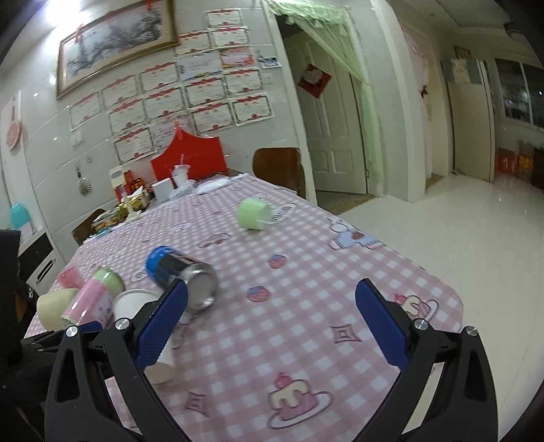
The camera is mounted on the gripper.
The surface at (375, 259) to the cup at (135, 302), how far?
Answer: about 29.5 centimetres
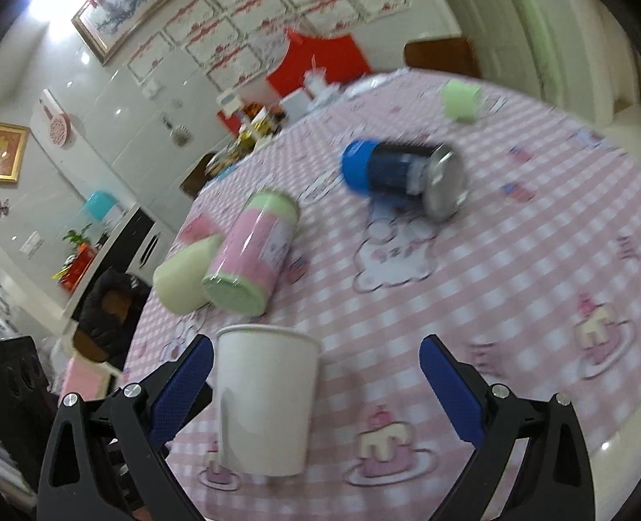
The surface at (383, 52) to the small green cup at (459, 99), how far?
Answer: about 111.0 centimetres
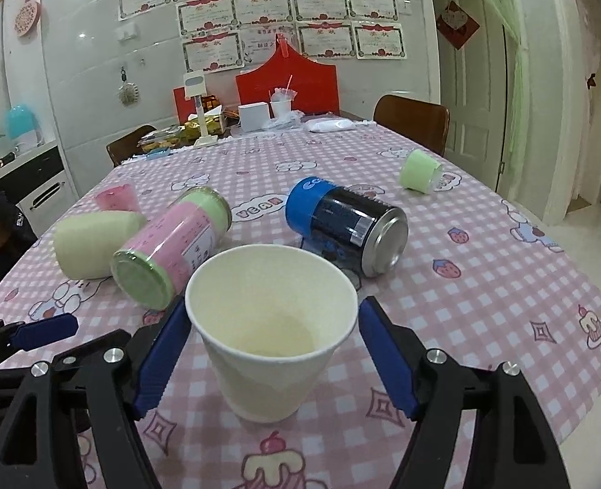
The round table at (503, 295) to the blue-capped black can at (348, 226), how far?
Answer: about 16.6 centimetres
